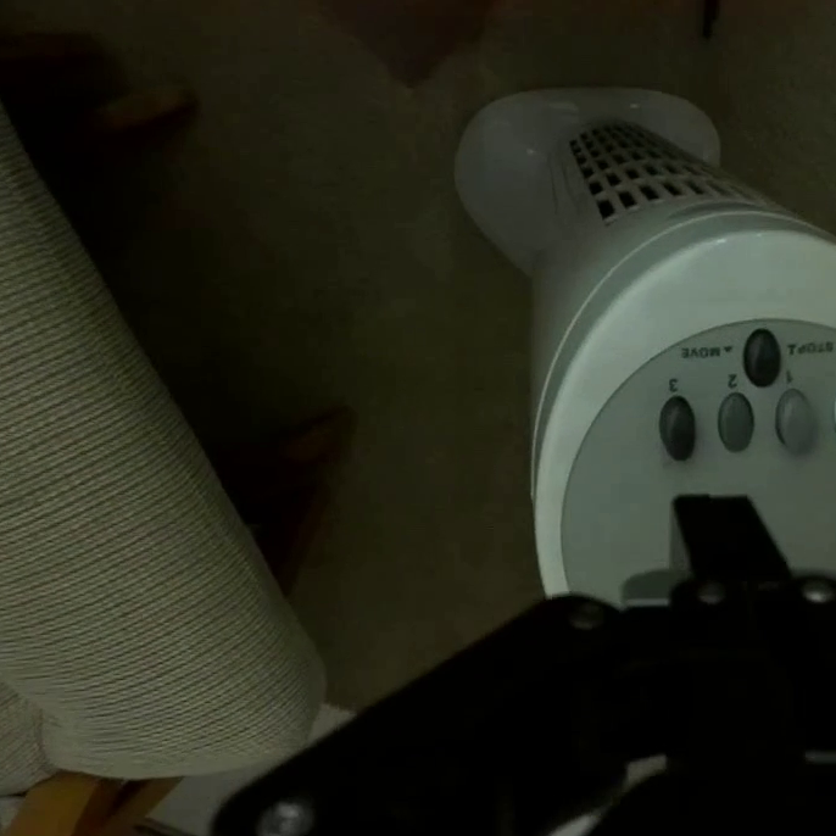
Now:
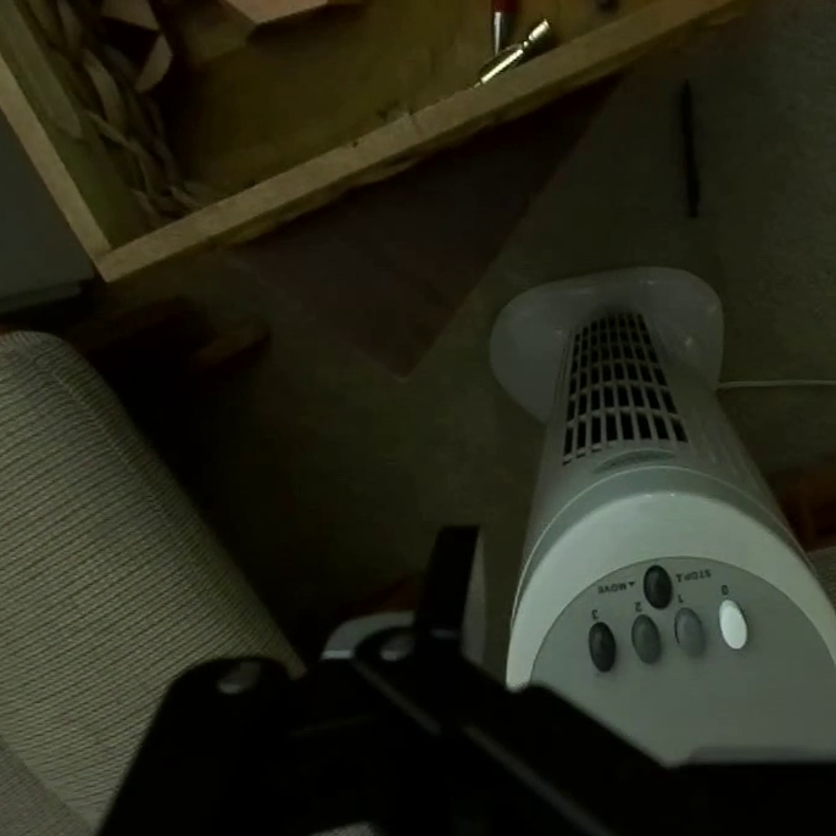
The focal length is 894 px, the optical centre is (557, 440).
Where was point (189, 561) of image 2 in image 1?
[86, 326]
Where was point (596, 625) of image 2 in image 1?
[673, 399]
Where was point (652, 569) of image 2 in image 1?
[757, 334]
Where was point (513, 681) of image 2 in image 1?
[557, 460]
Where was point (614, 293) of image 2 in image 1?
[605, 114]
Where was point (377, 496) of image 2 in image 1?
[304, 315]
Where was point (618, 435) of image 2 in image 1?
[684, 193]
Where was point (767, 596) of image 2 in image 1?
out of view
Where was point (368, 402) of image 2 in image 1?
[306, 204]
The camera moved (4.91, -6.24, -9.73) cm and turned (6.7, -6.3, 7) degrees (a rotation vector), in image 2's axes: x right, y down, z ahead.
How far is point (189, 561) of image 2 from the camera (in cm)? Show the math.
In image 1: (86, 326)
Lens distortion: small
Without the rotation = (86, 326) rotated by (-6.7, 6.3, -7) degrees = (203, 483)
Disparity in y = 483 - 561 = -78 px
Pixels from centre = 483 - 440 = 43 px
Depth = (focal length × move down - pixels from centre × move ahead) / disparity = (894 × (-6.24) - 43 × (-9.73)) / (-78) = (-5578.56 - (-418.39)) / (-78) = -5160.17 / (-78) = 66.2 cm
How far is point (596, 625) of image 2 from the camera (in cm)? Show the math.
In image 1: (673, 399)
Lens distortion: small
Without the rotation = (673, 399) rotated by (-6.7, 6.3, -7) degrees = (775, 484)
Disparity in x = 775 - 596 = 179 px
Pixels from centre = 775 - 557 = 218 px
Depth = (focal length × move right - pixels from centre × move ahead) / disparity = (894 × 4.91 - 218 × (-9.73)) / 179 = (4389.54 - (-2121.14)) / 179 = 6510.68 / 179 = 36.4 cm
